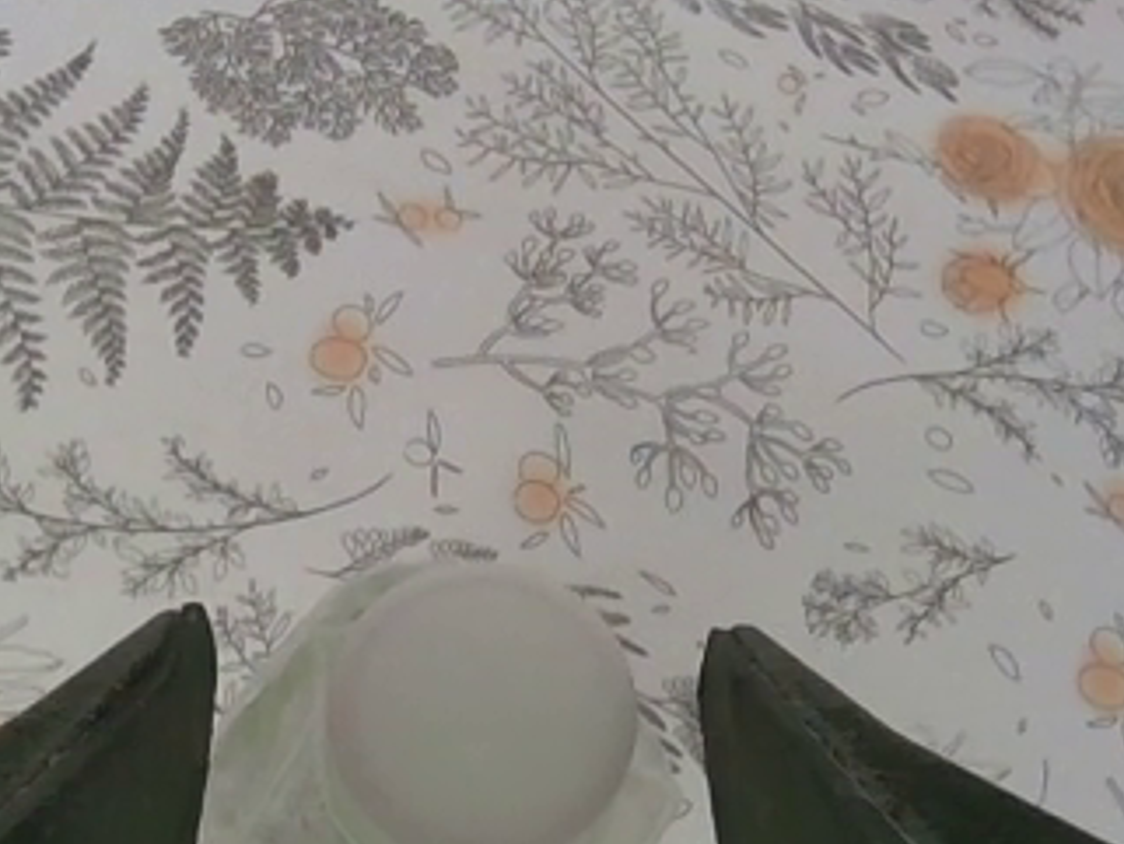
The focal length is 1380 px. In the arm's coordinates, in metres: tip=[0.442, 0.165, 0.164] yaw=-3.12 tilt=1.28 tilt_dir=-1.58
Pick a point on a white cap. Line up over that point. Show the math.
White cap: pixel (477, 705)
Spot straight below the gripper: (456, 651)
Error right in the picture ~ 0.002 m
Error up in the picture ~ -0.008 m
Picture right, in the arm's axes = (cos(yaw), sin(yaw)) = (cos(-3.12), sin(-3.12)) = (-1.000, -0.022)
Picture up, in the arm's axes = (-sin(yaw), cos(yaw)) = (0.022, -1.000)
Move = error right * picture right + error up * picture up = 0.002 * (-1.000, -0.022) + (-0.008) * (0.022, -1.000) = (-0.002, 0.008) m
Target = tip + move = (0.442, 0.165) + (-0.002, 0.008) = (0.440, 0.173) m
Length of the move = sqrt((-0.002)**2 + 0.008**2) = 0.008 m
Lined up before moving (within 0.02 m)? 0.008 < 0.02, so yes
